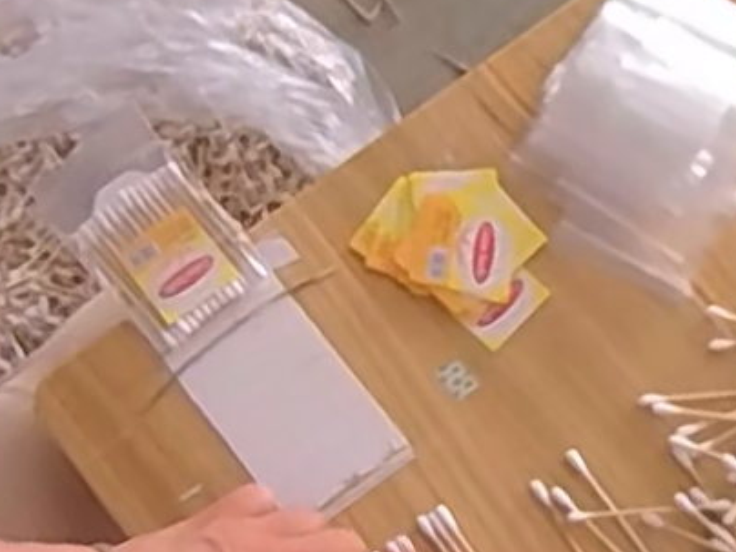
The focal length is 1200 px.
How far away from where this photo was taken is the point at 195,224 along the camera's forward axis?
53.8 centimetres

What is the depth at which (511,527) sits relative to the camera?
1.618 feet

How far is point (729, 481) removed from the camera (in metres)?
0.496

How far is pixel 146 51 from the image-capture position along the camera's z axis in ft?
2.922

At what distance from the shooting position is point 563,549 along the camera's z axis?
1.603 ft

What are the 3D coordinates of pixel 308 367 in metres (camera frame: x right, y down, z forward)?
(-0.025, 0.041, 0.521)

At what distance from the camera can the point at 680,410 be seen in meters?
0.508

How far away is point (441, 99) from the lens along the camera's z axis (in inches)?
21.94

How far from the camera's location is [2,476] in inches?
21.05

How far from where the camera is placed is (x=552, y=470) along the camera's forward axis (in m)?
0.501

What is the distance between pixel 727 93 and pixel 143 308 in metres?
0.270

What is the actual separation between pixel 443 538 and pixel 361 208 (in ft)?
0.501

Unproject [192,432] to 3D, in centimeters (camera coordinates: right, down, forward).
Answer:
(-7.5, 6.8, 51.5)

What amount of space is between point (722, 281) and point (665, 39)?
0.108m

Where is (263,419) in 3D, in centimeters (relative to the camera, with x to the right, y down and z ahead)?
(-4.5, 6.3, 51.4)
